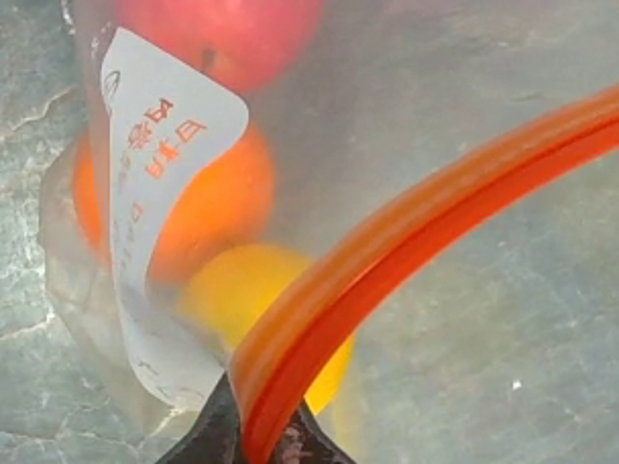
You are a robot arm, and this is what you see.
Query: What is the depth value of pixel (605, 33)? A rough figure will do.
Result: 36 cm
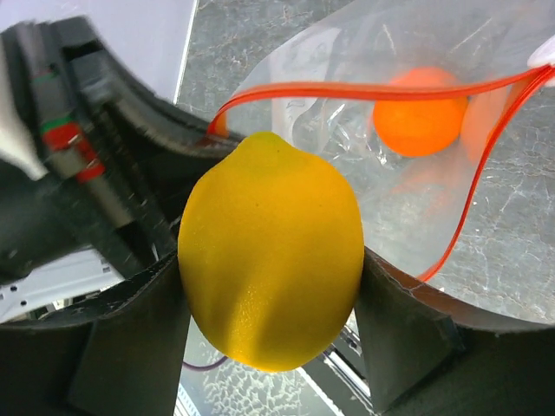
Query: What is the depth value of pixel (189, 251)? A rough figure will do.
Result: 11 cm
